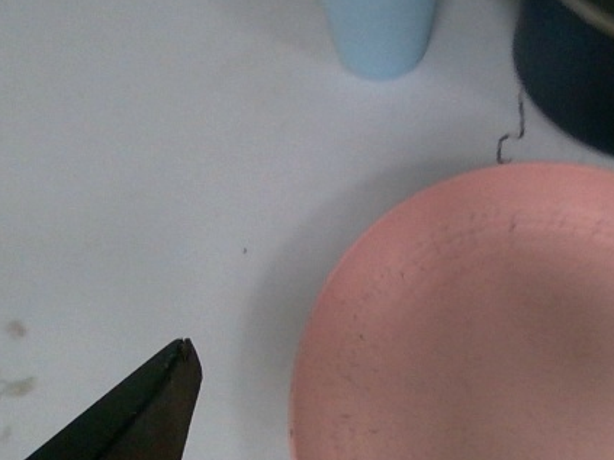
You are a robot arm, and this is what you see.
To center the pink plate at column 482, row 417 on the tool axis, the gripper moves 1.6 inches to the right and 5.2 inches down.
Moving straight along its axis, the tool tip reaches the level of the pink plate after 3.9 inches.
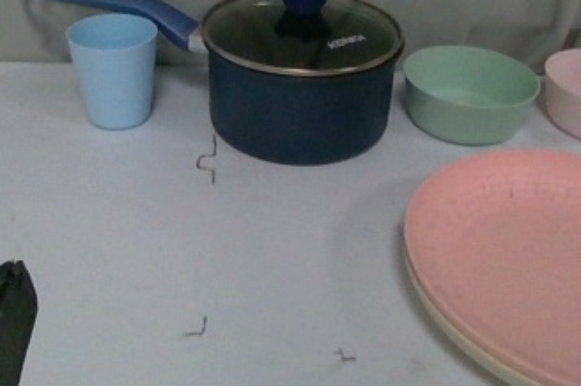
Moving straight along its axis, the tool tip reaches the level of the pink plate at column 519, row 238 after 12.1 inches.
